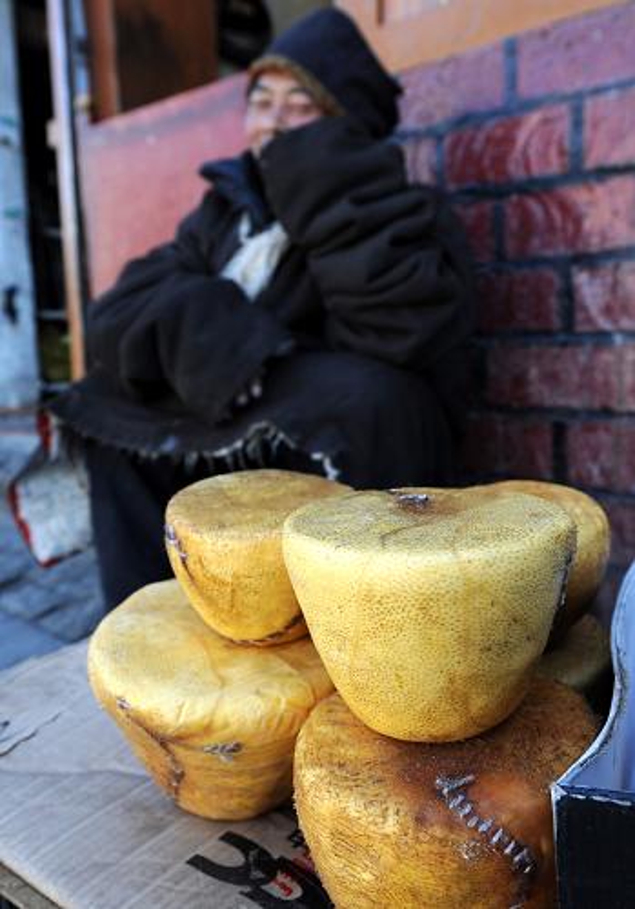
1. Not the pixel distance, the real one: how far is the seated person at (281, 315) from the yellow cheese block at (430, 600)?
0.89 m.
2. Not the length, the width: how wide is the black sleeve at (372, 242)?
0.21 m.
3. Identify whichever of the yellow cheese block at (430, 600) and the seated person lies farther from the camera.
The seated person.
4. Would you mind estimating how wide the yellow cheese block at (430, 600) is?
0.22 m.
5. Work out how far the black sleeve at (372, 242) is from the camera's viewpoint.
1.75 m.
